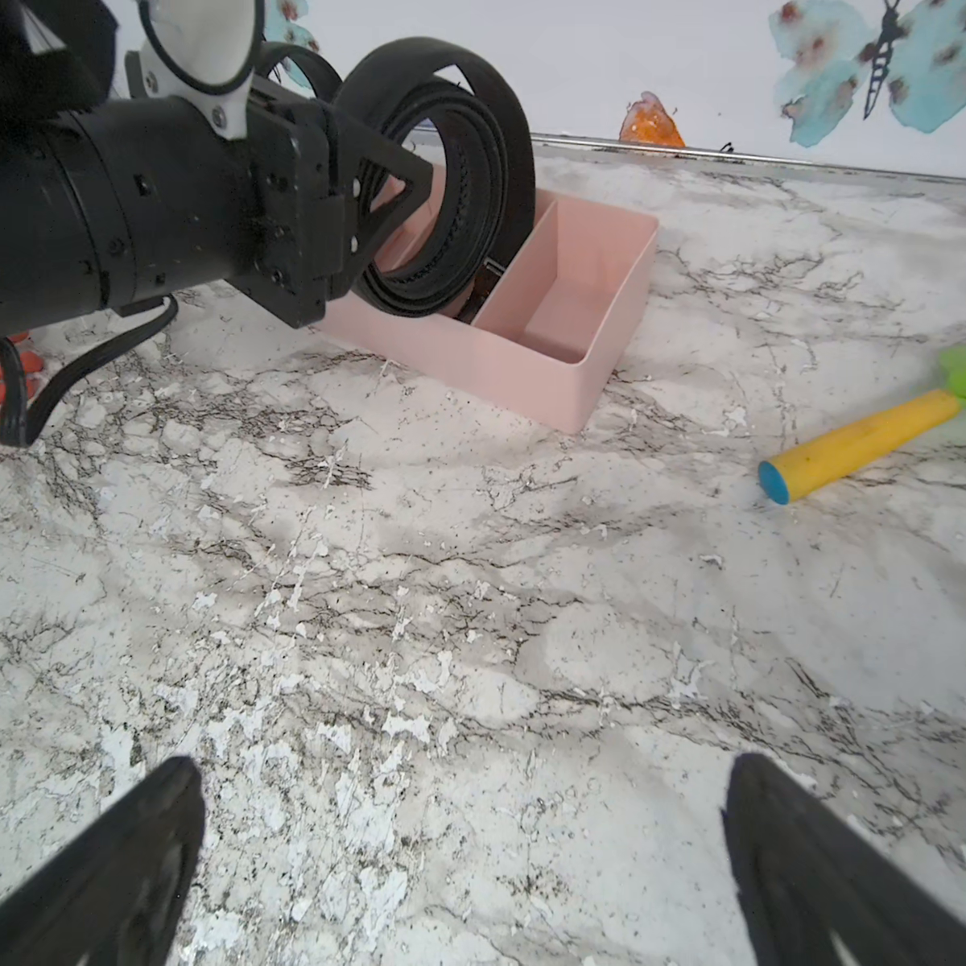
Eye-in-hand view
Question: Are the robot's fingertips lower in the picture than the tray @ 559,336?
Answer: Yes

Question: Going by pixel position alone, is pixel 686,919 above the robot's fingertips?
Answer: No

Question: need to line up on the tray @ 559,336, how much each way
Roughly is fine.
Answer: Right 8 cm, then up 0 cm

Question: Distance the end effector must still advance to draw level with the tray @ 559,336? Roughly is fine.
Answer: ~33 cm

